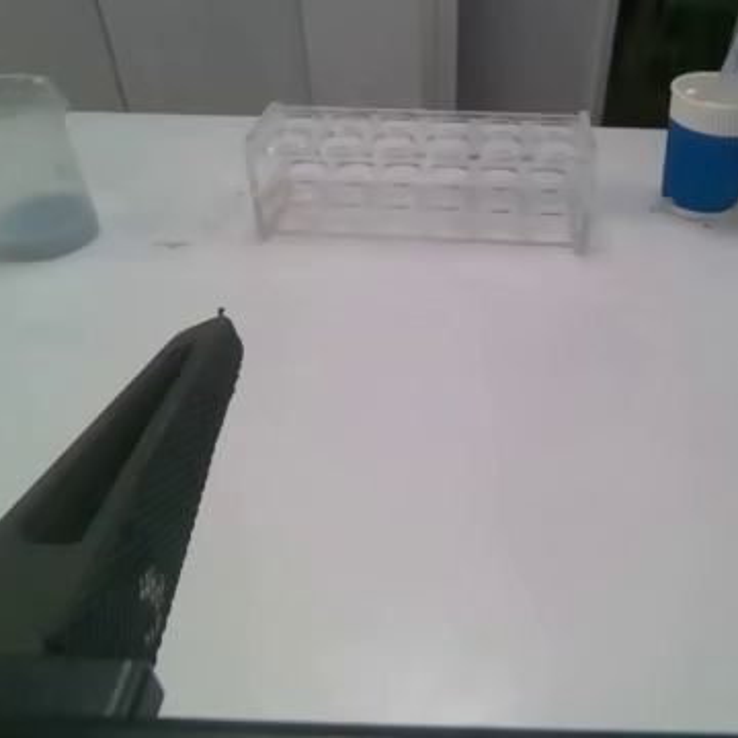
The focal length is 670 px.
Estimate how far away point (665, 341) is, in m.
0.394
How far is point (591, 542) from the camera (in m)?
0.288
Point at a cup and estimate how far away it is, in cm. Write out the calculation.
Location: (718, 132)
Opposite edges: (716, 214), (727, 98)
Size in pixels = √((727 − 716)² + (214 − 98)²) = 117 px
Actual size ≈ 8.6 cm
Distance = focal length × actual size / size in pixels = 670 × 8.6 / 117 = 49.2 cm
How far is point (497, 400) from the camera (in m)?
0.354
